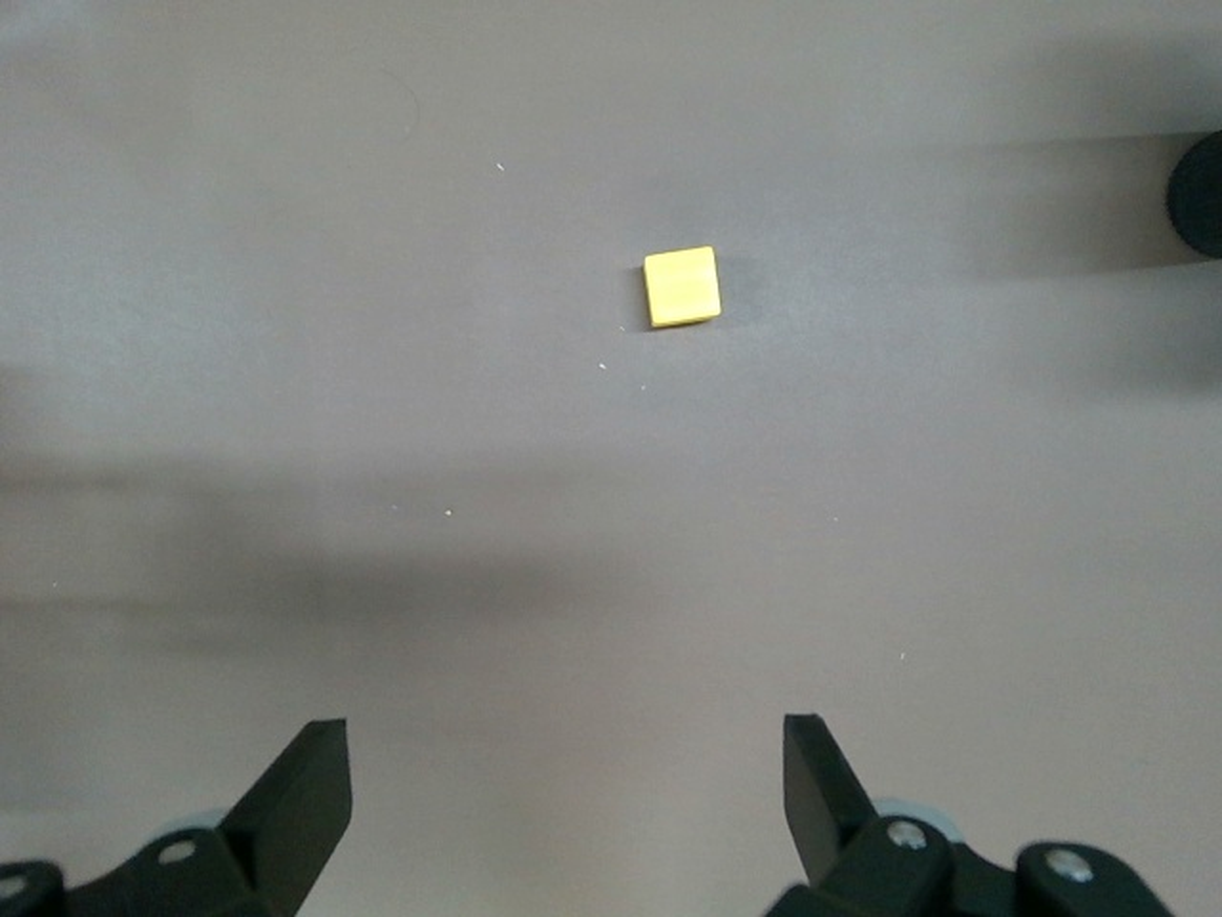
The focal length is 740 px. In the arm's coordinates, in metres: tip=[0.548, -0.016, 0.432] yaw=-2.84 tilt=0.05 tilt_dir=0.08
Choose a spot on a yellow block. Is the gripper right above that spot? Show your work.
Yellow block: at (680, 277)
Spot straight below the gripper: (621, 478)
Error right in the image ~ 0.045 m
Error up in the image ~ 0.151 m
Image right, in the arm's axes = (cos(yaw), sin(yaw)) = (cos(-2.84), sin(-2.84)) = (-0.955, -0.297)
Image up, in the arm's axes = (-sin(yaw), cos(yaw)) = (0.297, -0.955)
Move = error right * image right + error up * image up = 0.045 * (-0.955, -0.297) + 0.151 * (0.297, -0.955) = (0.002, -0.158) m
New position = tip + move = (0.548, -0.016) + (0.002, -0.158) = (0.550, -0.174) m
Distance to move = sqrt(0.002**2 + (-0.158)**2) = 0.158 m
Lined up (within 0.02 m)? 0.158 >= 0.02, so no
